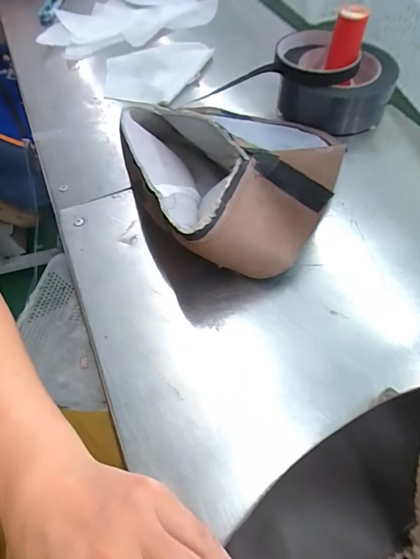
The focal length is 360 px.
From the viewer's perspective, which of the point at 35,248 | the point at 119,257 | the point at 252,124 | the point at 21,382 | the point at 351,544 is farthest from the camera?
the point at 35,248

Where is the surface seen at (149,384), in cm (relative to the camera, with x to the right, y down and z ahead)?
(-4.3, 7.5, 25.8)

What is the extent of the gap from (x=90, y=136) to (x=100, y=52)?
0.213m

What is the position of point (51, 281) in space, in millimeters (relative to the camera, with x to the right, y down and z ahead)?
(-427, 5, 972)

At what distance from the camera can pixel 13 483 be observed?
0.615 feet

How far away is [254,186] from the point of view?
0.278 metres

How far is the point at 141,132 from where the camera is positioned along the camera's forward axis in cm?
29.9

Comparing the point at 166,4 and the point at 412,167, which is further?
the point at 166,4

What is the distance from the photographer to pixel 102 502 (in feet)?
0.579

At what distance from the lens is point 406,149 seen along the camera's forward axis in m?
0.404

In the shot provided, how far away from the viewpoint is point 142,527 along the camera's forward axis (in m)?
0.167

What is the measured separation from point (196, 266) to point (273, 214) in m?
0.076

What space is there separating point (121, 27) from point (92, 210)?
15.27 inches

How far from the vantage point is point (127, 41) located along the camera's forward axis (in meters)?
0.540

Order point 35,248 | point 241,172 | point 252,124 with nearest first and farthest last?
point 241,172 < point 252,124 < point 35,248

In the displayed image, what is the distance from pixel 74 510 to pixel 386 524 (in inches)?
6.17

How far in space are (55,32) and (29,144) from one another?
0.292 metres

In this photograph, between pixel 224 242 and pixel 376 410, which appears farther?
pixel 224 242

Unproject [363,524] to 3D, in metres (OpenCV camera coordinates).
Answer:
(0.080, 0.127, 0.188)

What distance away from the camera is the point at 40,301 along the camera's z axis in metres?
0.945

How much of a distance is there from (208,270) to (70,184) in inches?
7.19

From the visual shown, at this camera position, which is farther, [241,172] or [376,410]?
[241,172]

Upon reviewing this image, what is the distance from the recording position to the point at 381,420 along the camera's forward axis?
201mm
